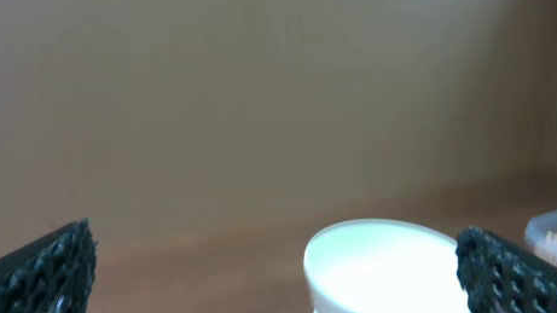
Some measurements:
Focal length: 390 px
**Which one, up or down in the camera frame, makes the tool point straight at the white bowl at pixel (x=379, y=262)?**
Down, in the image.

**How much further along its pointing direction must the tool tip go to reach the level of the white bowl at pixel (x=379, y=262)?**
About 249 mm along the axis.

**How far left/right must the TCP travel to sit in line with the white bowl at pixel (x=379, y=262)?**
Around 107 mm right.

